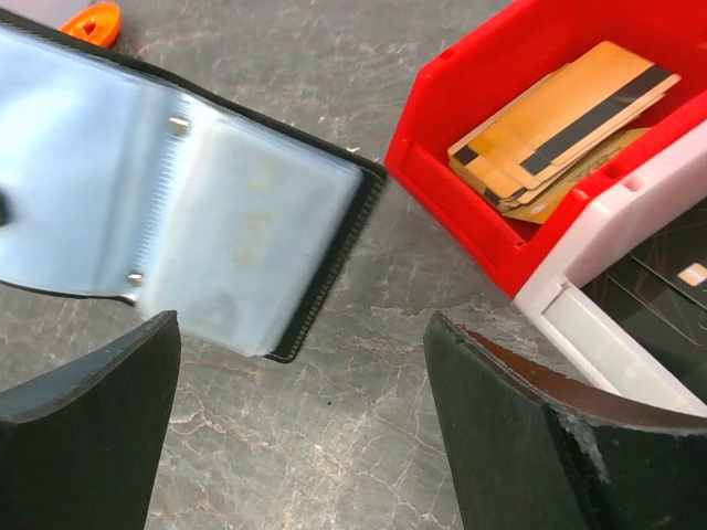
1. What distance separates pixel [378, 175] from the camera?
0.18 m
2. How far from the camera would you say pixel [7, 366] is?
0.37 m
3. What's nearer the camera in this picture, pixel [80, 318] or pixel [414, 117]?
pixel [414, 117]
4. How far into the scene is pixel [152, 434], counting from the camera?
0.12 m
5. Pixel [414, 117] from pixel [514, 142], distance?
0.07 m
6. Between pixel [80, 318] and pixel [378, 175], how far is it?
0.31 m
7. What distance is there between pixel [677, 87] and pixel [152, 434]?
0.32 m
